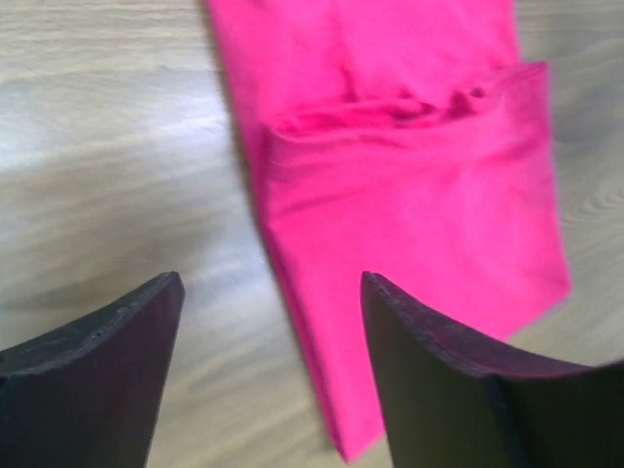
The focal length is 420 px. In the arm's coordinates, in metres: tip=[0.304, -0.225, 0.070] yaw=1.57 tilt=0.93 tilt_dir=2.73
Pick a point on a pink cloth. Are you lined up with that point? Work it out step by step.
Pink cloth: at (392, 113)
Spot straight below the gripper: (216, 261)
Gap right in the image ≈ 0.100 m
Gap up in the image ≈ 0.077 m
Image right, in the arm's axes = (cos(yaw), sin(yaw)) = (cos(1.57), sin(1.57)) = (0.001, 1.000)
Image up, in the arm's axes = (-sin(yaw), cos(yaw)) = (-1.000, 0.001)
Move = gap right · image right + gap up · image up = 0.100 · (0.001, 1.000) + 0.077 · (-1.000, 0.001) = (-0.077, 0.100) m
Goal = tip + move = (0.304, -0.225) + (-0.077, 0.100) = (0.227, -0.125) m
Distance to move = √((-0.077)² + 0.100²) = 0.126 m
Lined up (within 0.02 m)? 0.126 ≥ 0.02, so no
